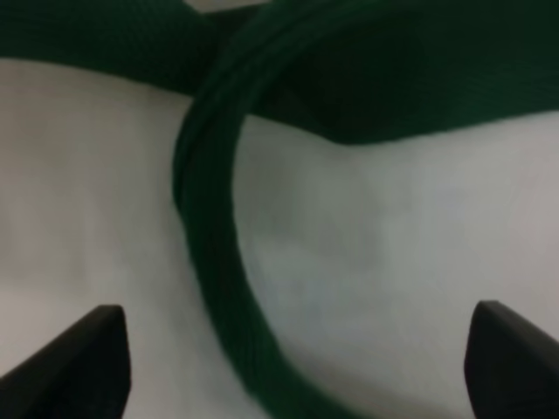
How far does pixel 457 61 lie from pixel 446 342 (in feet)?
0.319

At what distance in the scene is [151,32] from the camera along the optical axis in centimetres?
15.5

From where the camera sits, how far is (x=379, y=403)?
197 millimetres

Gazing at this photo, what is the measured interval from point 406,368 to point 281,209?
75mm

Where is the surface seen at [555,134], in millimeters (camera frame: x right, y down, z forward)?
(90, -23, 174)

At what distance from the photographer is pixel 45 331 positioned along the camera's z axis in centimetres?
19.2

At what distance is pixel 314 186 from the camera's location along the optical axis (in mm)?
180

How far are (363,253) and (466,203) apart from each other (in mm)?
38

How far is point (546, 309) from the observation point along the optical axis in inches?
7.37

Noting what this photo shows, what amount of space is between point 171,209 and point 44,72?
60mm

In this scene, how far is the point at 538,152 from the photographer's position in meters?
0.175

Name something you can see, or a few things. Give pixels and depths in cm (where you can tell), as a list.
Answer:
- green strap (210, 262)
- cream cloth (367, 262): 18.6 cm

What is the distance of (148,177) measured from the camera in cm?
18.0

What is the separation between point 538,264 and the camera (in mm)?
184

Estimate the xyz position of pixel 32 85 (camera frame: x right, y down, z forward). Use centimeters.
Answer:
(-8.0, -3.9, 17.4)
